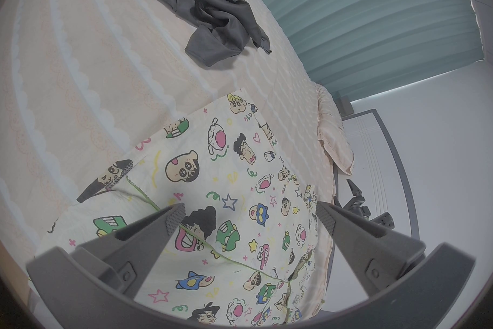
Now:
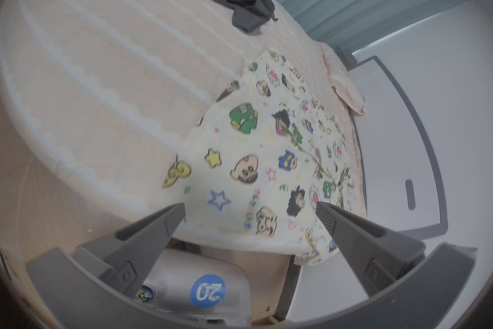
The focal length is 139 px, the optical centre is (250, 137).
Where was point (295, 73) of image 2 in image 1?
[265, 131]
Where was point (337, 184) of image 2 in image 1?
[286, 279]
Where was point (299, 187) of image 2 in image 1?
[212, 303]
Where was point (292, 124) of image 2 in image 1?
[223, 223]
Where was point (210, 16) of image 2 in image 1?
[149, 35]
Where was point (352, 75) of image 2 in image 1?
[346, 126]
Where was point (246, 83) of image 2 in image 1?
[147, 162]
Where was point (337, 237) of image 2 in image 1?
on the gripper
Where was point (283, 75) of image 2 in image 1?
[241, 135]
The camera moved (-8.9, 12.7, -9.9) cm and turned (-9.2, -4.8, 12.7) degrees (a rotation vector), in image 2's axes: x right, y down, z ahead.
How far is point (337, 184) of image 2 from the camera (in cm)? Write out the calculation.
Same point in image 1: (286, 279)
Lens distortion: too large to triangulate
Estimated depth ≈ 38.0 cm
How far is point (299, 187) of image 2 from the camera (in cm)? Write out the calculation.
Same point in image 1: (212, 303)
Lens distortion: too large to triangulate
Estimated depth ≈ 25.5 cm
